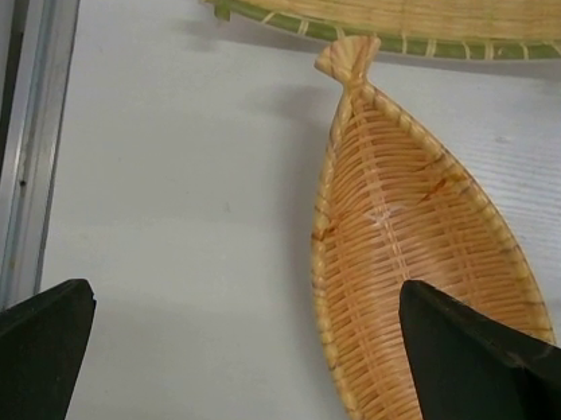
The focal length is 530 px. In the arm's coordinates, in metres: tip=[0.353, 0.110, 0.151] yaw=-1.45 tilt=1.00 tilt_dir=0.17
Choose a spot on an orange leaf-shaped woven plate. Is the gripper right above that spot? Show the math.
Orange leaf-shaped woven plate: at (404, 255)
Going straight down, the gripper lands at: (280, 292)
Gap right in the picture ≈ 0.067 m
Gap up in the picture ≈ 0.019 m
Picture right, in the arm's axes = (cos(yaw), sin(yaw)) = (cos(-1.45), sin(-1.45)) = (0.121, -0.993)
Picture up, in the arm's axes = (-sin(yaw), cos(yaw)) = (0.993, 0.121)
Move = gap right × picture right + gap up × picture up = 0.067 × (0.121, -0.993) + 0.019 × (0.993, 0.121) = (0.027, -0.064) m
Target = tip + move = (0.353, 0.110) + (0.027, -0.064) = (0.380, 0.046) m
Length of the move = √(0.027² + (-0.064)²) = 0.069 m
Lined up (within 0.02 m)? 0.069 ≥ 0.02, so no
